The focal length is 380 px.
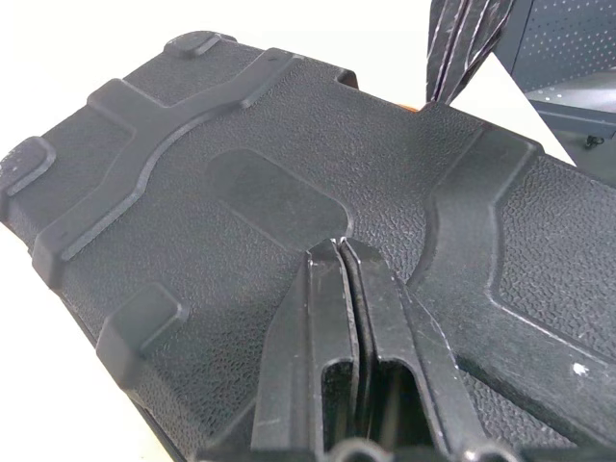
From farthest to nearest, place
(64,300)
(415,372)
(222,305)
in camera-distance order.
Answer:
(64,300)
(222,305)
(415,372)

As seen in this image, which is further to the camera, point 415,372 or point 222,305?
point 222,305

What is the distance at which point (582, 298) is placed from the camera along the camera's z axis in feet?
0.315

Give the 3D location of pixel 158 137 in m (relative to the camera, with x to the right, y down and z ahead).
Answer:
(-0.063, -0.041, 0.161)

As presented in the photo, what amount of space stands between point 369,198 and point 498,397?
0.218 ft

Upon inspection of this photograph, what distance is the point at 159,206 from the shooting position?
0.460 ft

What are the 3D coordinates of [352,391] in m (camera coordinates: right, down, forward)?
(0.007, 0.025, 0.060)

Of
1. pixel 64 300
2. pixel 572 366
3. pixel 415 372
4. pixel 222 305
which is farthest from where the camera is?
pixel 64 300

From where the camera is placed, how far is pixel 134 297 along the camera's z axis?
0.389 ft

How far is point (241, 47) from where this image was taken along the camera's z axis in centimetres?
18.9

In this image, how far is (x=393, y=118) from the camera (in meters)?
0.142

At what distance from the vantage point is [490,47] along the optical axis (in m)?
0.152

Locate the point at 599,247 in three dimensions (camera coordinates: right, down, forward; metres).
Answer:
(0.079, 0.004, 0.102)

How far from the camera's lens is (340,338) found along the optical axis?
60 millimetres

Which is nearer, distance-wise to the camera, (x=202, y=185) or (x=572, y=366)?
(x=572, y=366)

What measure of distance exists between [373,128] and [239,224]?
0.200ft

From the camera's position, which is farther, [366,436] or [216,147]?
[216,147]

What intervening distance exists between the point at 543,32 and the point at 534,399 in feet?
3.292

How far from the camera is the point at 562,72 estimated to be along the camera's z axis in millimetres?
925

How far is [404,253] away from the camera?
0.112 m

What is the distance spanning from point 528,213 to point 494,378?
0.051 m

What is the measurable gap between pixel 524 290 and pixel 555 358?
19 mm

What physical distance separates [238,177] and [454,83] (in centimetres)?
9.5
